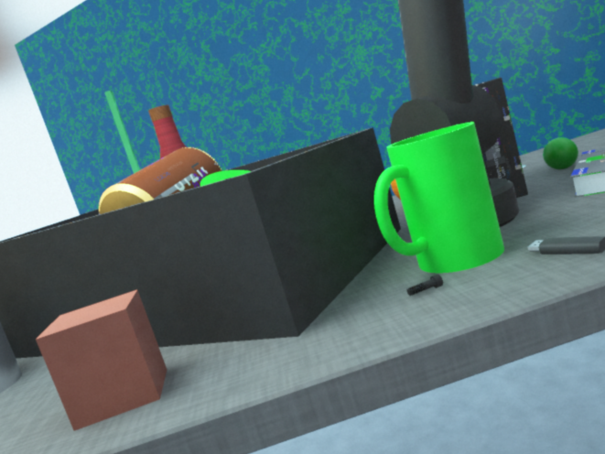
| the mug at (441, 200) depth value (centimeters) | 37.8 |
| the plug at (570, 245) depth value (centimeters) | 34.8 |
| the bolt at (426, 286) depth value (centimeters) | 36.3 |
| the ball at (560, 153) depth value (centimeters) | 60.6 |
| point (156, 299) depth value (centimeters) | 41.3 |
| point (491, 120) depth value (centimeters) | 47.8 |
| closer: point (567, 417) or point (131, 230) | point (131, 230) |
